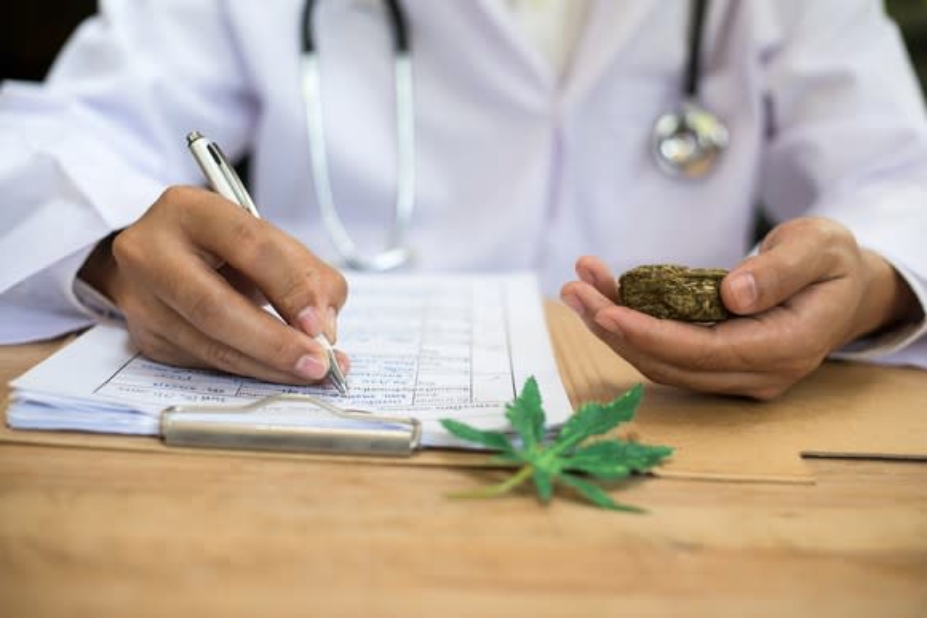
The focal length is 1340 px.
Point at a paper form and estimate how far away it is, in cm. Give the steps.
Location: (377, 337)
Endpoints: (13, 404), (545, 337)
Apparent size = sqrt((545 - 13)^2 + (404 - 337)^2) = 536 px
Real size ≈ 23.5 cm
Depth = focal length * real size / apparent size = 1340 * 23.5 / 536 = 58.8 cm
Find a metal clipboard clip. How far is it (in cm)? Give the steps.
Location: (291, 435)
Endpoints: (163, 422), (419, 435)
Apparent size = sqrt((419 - 163)^2 + (435 - 422)^2) = 256 px
Real size ≈ 9.9 cm
Depth = focal length * real size / apparent size = 1340 * 9.9 / 256 = 51.8 cm
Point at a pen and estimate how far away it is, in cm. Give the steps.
Location: (242, 198)
Endpoints: (194, 131), (347, 390)
Apparent size = sqrt((347 - 194)^2 + (390 - 131)^2) = 301 px
Real size ≈ 12.7 cm
Depth = focal length * real size / apparent size = 1340 * 12.7 / 301 = 56.5 cm
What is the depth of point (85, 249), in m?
0.641
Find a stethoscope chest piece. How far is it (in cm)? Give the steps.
Location: (689, 141)
Endpoints: (659, 165), (718, 118)
Apparent size = sqrt((718 - 659)^2 + (165 - 118)^2) = 75 px
Real size ≈ 4.7 cm
Depth = focal length * real size / apparent size = 1340 * 4.7 / 75 = 84.0 cm
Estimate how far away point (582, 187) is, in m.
0.869
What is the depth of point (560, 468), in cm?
49.9
